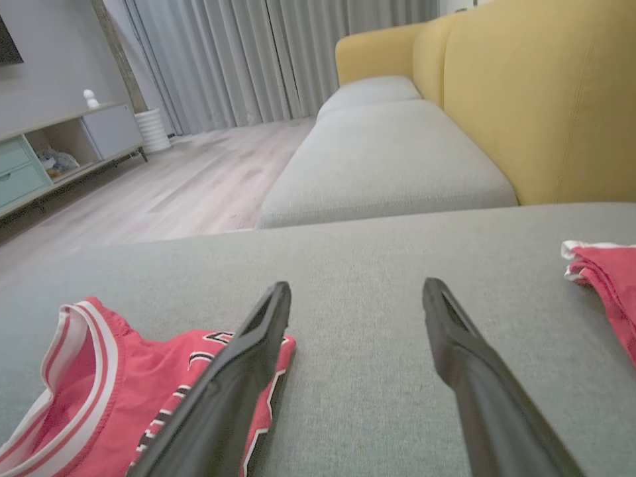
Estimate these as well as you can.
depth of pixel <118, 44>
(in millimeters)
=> It's about 3041 millimeters away.
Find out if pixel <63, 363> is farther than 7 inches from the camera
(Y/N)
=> Y.
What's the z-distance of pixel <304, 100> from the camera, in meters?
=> I'd estimate 3.664 meters.
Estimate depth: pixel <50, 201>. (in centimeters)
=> I'd say 247.6 centimeters.
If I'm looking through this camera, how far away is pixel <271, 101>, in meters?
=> Its depth is about 3.717 meters.
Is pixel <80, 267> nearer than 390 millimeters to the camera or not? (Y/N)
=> N.
